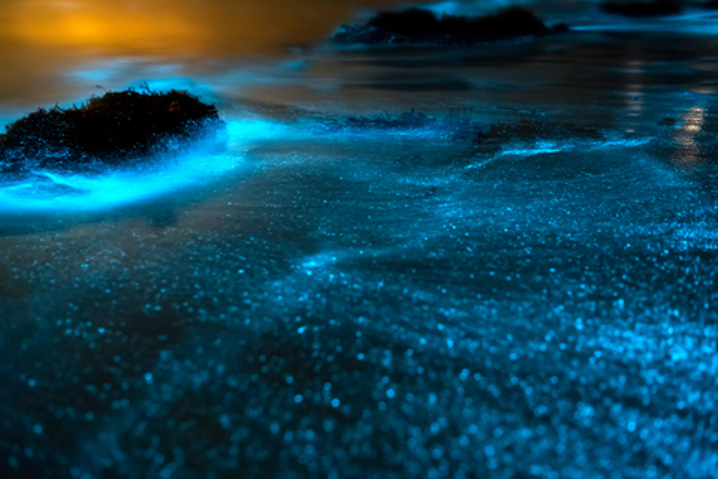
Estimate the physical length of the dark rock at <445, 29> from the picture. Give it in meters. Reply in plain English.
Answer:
I'd guess 1.45 m.
